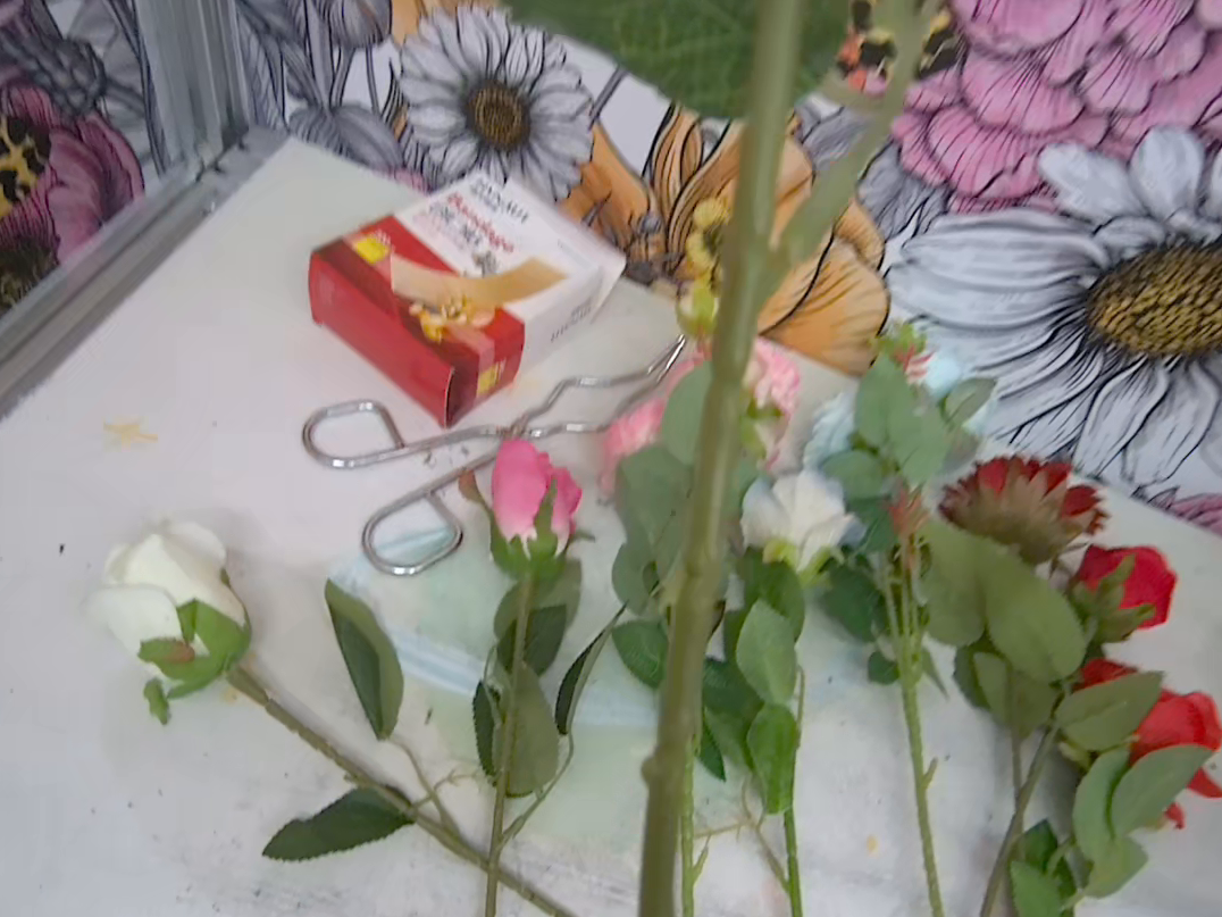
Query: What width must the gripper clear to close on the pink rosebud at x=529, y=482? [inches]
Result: 1.7 inches wide.
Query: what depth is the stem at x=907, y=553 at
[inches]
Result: About 17.2 inches from the camera.
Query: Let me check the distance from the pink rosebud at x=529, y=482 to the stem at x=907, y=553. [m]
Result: 0.219 metres or so.
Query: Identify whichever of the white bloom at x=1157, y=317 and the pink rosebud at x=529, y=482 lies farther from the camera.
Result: That's the white bloom.
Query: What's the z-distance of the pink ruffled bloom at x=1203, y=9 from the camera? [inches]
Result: Somewhere near 14.8 inches.
